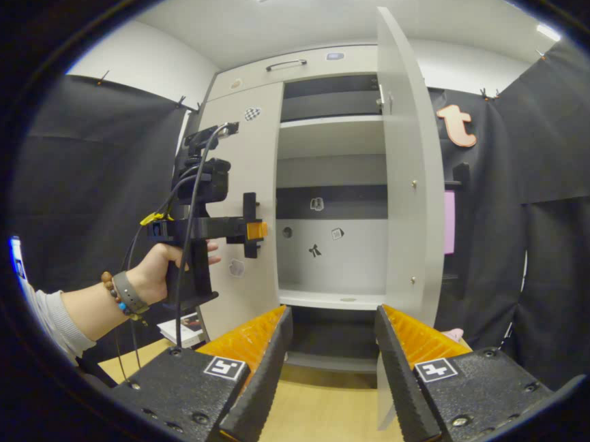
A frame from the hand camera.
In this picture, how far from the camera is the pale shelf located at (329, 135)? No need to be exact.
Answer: 492 mm.
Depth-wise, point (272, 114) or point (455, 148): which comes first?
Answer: Point (272, 114).
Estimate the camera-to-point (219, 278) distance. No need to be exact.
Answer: 509 mm.
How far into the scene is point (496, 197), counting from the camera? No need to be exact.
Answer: 673 mm.
